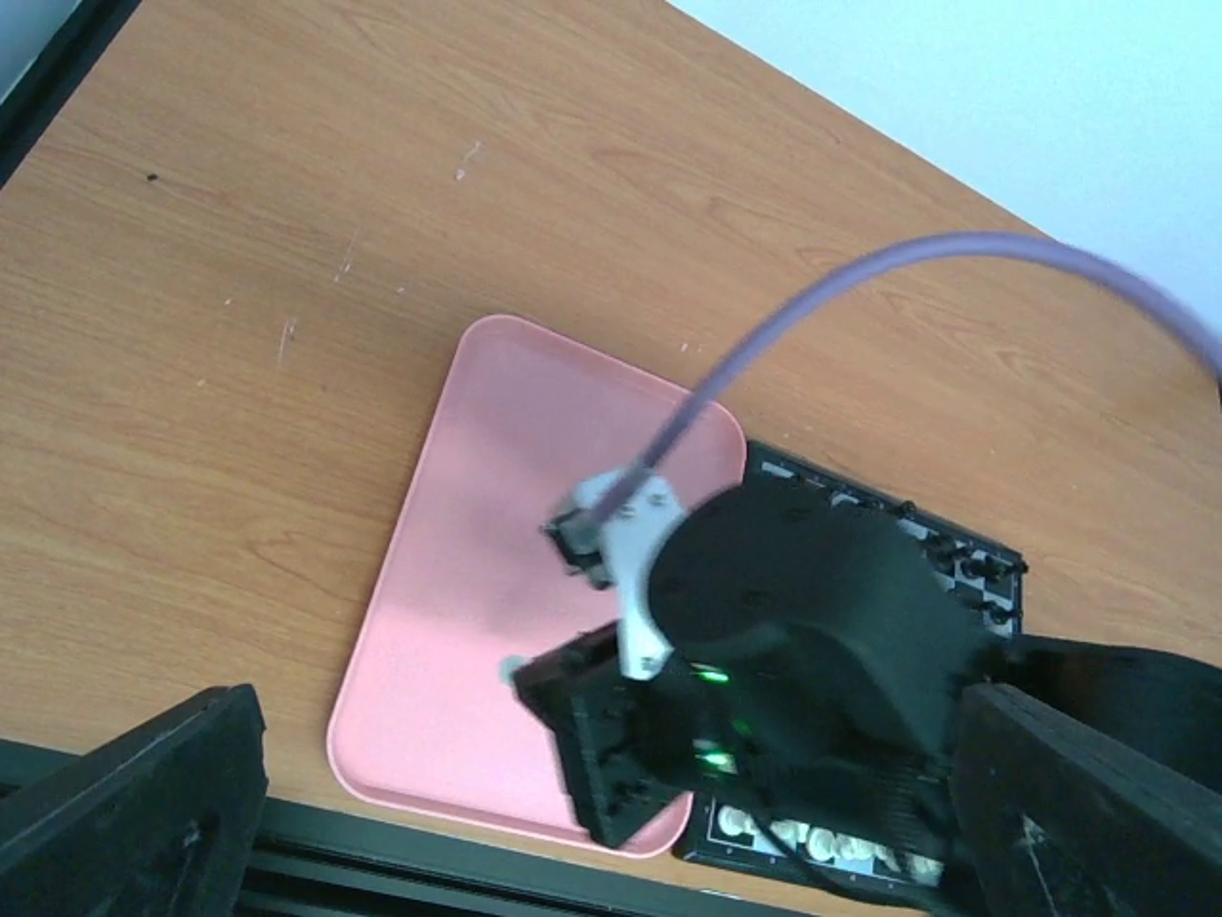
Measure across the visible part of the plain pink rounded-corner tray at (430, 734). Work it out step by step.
True size: about 30.6 cm
Edge pixels: (454, 820), (557, 334)
Size in pixels = sqrt((557 - 454)^2 + (820 - 334)^2) = 497 px
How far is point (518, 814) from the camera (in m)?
0.420
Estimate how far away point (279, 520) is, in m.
0.416
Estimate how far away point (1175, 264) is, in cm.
82.3
